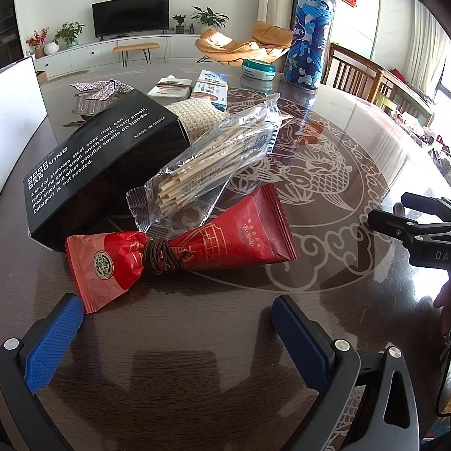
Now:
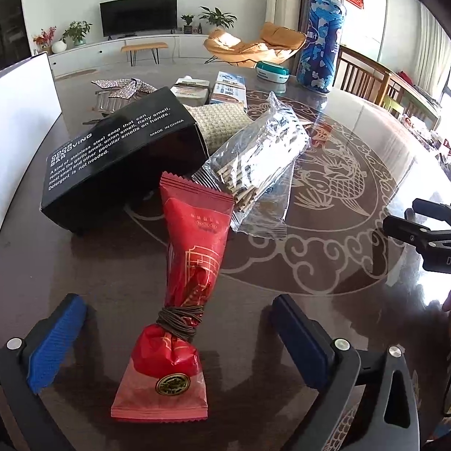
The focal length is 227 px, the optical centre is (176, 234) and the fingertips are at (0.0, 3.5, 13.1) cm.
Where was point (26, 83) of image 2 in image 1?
[11, 88]
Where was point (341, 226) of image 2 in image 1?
[322, 221]
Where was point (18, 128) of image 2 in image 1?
[2, 131]
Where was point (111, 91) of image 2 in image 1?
[90, 93]
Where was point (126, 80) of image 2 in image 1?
[104, 81]
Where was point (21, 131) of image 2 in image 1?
[6, 135]
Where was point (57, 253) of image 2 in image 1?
[42, 254]
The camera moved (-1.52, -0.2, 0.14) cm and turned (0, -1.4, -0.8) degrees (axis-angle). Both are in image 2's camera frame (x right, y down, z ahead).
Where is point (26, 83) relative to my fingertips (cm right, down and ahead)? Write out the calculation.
In image 1: (11, 88)
Lens distortion: too large to triangulate
Estimated depth ~ 16.7 cm
Right of the camera ~ -16.5 cm
Down from the camera ~ -16.6 cm
From the fingertips = (right, down, depth) - fingertips = (-16.5, -16.6, 16.7) - (0.0, 3.5, 13.1) = (-16.5, -20.1, 3.6) cm
Would closing now pinch that exact spot? no
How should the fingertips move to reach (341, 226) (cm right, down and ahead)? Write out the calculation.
In image 1: (322, 221)
Lens distortion: too large to triangulate
Estimated depth ~ 15.2 cm
Right of the camera ~ 13.8 cm
Down from the camera ~ -0.7 cm
From the fingertips = (right, down, depth) - fingertips = (13.8, -0.7, 15.2) - (0.0, 3.5, 13.1) = (13.8, -4.2, 2.1) cm
Would closing now pinch that exact spot? no
